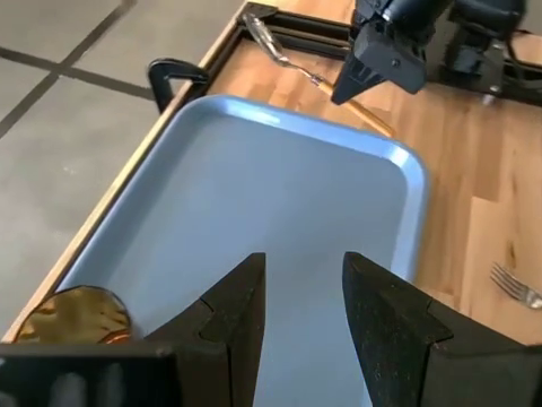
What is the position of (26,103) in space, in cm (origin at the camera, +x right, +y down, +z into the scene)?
(-119.1, -48.7, 178.5)

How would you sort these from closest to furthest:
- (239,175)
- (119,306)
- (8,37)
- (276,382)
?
(119,306)
(276,382)
(239,175)
(8,37)

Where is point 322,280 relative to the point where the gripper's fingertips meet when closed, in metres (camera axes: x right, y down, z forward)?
(0.047, 0.068, 0.306)

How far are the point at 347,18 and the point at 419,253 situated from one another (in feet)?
1.513

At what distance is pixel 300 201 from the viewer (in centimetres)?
46.9

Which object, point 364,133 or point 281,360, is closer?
point 281,360

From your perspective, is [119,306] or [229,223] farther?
[229,223]

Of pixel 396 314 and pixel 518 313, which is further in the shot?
pixel 518 313

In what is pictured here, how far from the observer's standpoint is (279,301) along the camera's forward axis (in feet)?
1.326

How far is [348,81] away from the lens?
0.347 m

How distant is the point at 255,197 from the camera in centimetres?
47.4

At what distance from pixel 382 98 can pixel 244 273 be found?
0.542 metres

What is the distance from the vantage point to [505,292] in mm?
405

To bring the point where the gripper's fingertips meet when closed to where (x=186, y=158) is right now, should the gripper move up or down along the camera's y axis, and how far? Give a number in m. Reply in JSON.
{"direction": "up", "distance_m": 0.081}

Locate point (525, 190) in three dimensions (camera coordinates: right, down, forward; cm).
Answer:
(33.7, -1.7, 47.6)

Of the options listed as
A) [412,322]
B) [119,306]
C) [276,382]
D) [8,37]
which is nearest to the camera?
[412,322]

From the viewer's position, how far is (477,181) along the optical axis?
0.484 metres

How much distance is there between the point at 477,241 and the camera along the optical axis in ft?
1.439

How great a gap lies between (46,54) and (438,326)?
2.420 m

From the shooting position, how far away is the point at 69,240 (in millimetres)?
1391

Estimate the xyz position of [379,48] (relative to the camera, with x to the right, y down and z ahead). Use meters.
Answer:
(0.074, -0.106, 0.248)

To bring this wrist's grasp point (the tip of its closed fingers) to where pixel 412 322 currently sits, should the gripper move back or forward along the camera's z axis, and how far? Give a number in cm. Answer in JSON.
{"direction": "back", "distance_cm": 4.5}

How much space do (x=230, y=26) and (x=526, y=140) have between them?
503mm

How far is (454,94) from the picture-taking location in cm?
57.1

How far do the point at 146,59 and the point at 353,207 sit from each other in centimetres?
182.8

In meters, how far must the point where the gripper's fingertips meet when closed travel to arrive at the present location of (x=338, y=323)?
0.307

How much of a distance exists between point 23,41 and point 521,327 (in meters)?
2.558
